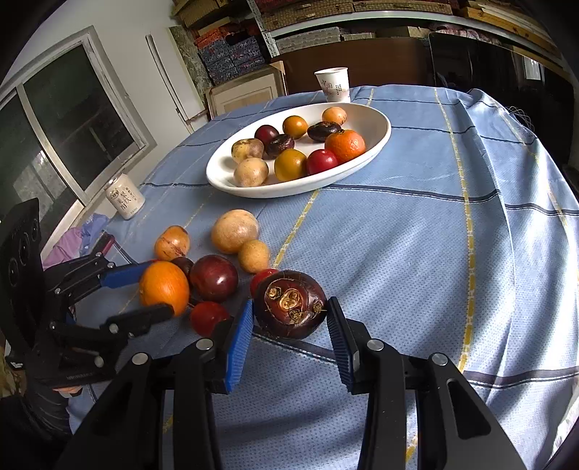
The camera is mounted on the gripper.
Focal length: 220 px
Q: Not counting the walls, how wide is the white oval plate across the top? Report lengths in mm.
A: approximately 248 mm
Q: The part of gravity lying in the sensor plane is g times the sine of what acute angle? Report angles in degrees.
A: approximately 45 deg
